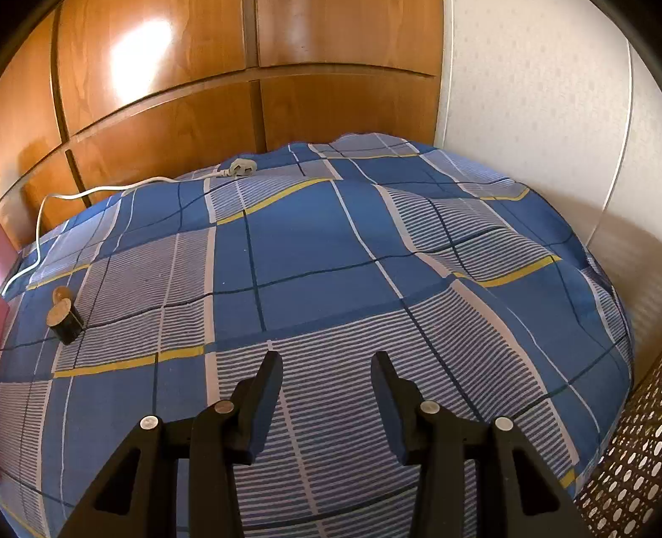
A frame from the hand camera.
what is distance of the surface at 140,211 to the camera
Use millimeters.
283 mm
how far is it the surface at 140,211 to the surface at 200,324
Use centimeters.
24.7 cm
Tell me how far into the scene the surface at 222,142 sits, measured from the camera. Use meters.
0.400 m
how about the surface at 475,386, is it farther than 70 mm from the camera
yep
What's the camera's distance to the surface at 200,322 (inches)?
6.3 in
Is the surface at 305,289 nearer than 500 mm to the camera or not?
yep
